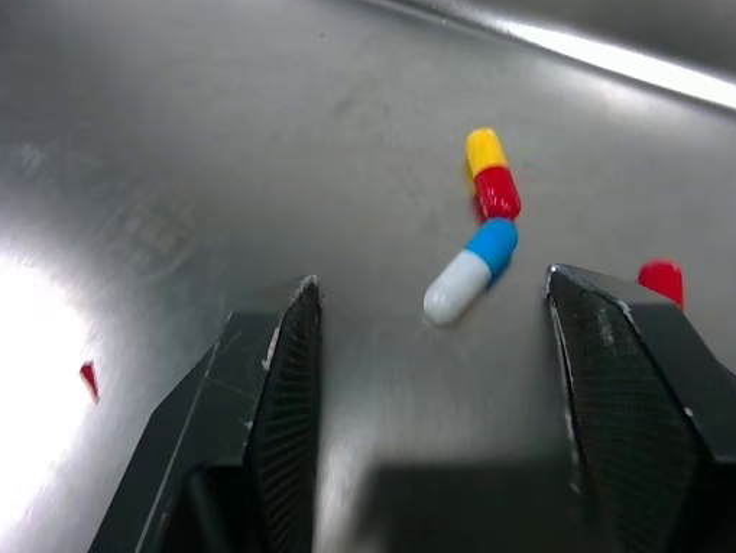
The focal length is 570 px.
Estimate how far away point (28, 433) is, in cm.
9.4
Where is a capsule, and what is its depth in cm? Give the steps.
Location: (477, 265)
Opposite edges: (430, 319), (513, 224)
Size in pixels = sqrt((513 - 430)**2 + (319 - 224)**2) = 126 px
Real size ~ 2.4 cm
Depth = focal length * real size / size in pixels = 570 * 2.4 / 126 = 10.9 cm
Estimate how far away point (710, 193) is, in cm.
11.4
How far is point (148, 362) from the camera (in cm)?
9.9
